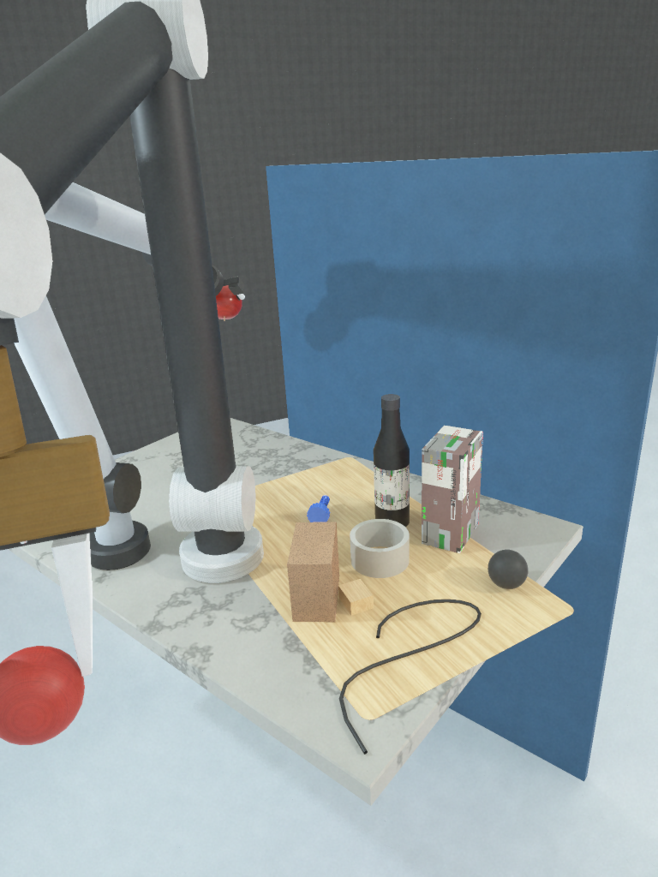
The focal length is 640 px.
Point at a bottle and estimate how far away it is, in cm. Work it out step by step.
Position in the image: (391, 465)
Endpoints: (391, 394), (391, 519)
Apparent size = 519 - 394 = 125 px
Physical size ≈ 21.6 cm
Depth = focal length * physical size / apparent size = 640 * 21.6 / 125 = 110.6 cm
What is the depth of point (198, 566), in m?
0.97
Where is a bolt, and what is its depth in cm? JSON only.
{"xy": [319, 510], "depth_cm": 109.6}
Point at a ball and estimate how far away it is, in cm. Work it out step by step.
Position in the image: (507, 569)
Endpoints: (487, 569), (528, 569)
Apparent size = 528 - 487 = 41 px
Physical size ≈ 5.5 cm
Depth = focal length * physical size / apparent size = 640 * 5.5 / 41 = 85.9 cm
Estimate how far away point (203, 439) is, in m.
0.91
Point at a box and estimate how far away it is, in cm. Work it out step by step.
Position in the image: (451, 487)
Endpoints: (447, 550), (453, 426)
Apparent size = sqrt((453 - 447)^2 + (550 - 426)^2) = 124 px
Physical size ≈ 19.9 cm
Depth = focal length * physical size / apparent size = 640 * 19.9 / 124 = 102.7 cm
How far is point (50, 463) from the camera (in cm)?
44.4
